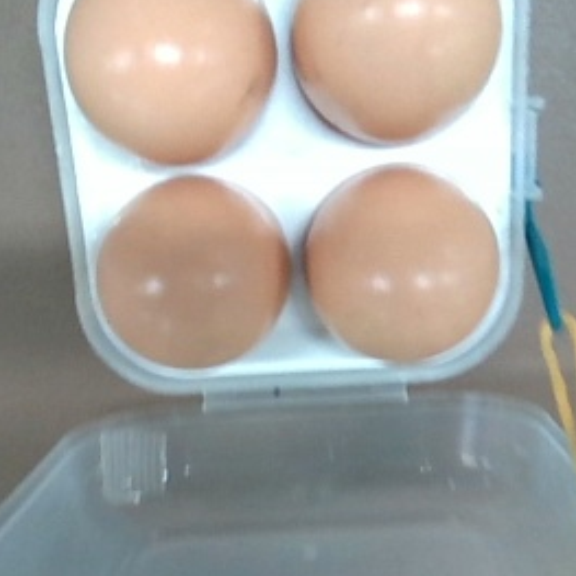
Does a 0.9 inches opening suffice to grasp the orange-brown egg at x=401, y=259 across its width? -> No.
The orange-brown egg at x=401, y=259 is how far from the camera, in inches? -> 6.8 inches.
